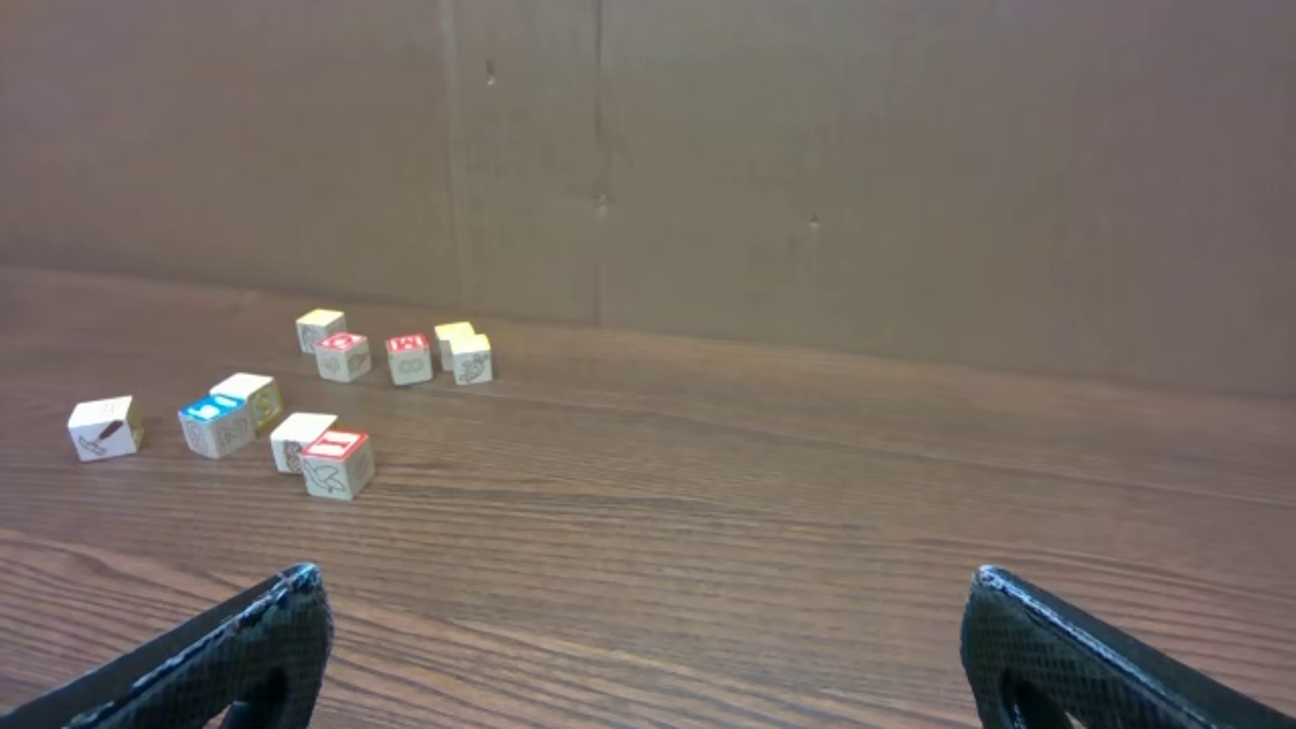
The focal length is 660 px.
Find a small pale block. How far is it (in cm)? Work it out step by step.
Position in the image: (304, 426)
Endpoints: (277, 466), (312, 414)
Size in pixels = √((312 - 277)² + (466 - 414)²) = 63 px
Actual size ≈ 3.9 cm
Distance = focal length × actual size / size in pixels = 660 × 3.9 / 63 = 40.9 cm
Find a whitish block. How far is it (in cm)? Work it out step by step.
Position in the image: (106, 428)
Endpoints: (100, 401), (110, 457)
Size in pixels = √((110 - 100)² + (457 - 401)²) = 57 px
Actual size ≈ 3.8 cm
Distance = focal length × actual size / size in pixels = 660 × 3.8 / 57 = 44.0 cm
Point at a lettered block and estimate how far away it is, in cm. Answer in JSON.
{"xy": [345, 363], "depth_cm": 52.9}
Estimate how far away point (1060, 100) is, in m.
0.499
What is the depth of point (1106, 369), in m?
0.572
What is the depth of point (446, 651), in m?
0.305
